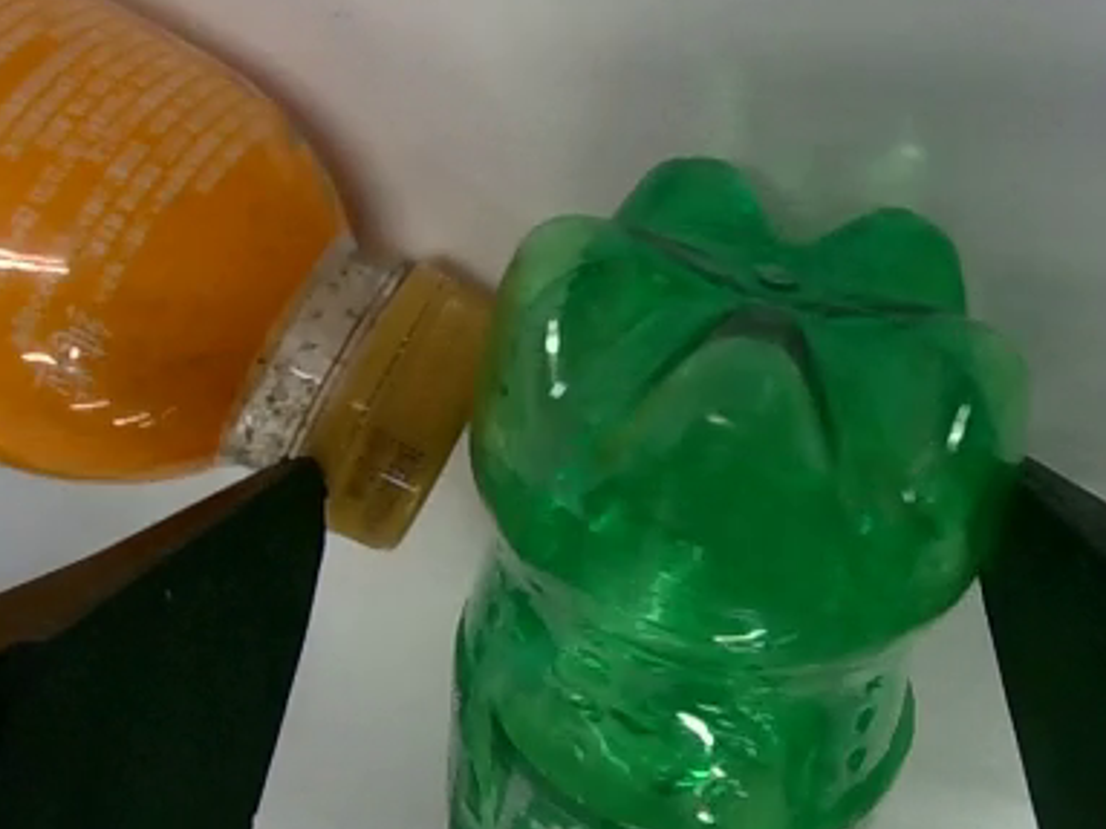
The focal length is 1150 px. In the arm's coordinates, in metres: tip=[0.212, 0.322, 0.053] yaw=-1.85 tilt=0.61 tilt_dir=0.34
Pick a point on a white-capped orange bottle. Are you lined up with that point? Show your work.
White-capped orange bottle: at (50, 235)
Where the gripper would land if lowered vertically: (647, 485)
Error right in the image ≈ -0.060 m
Error up in the image ≈ 0.037 m
Image right, in the arm's axes = (cos(yaw), sin(yaw)) = (cos(-1.85), sin(-1.85)) = (-0.276, -0.961)
Image up, in the arm's axes = (-sin(yaw), cos(yaw)) = (0.961, -0.276)
Move = error right × image right + error up × image up = -0.060 × (-0.276, -0.961) + 0.037 × (0.961, -0.276) = (0.052, 0.047) m
New position = tip + move = (0.212, 0.322) + (0.052, 0.047) = (0.264, 0.369) m
Distance to move = √(0.052² + 0.047²) = 0.070 m
Lined up (within 0.02 m)? 0.070 ≥ 0.02, so no
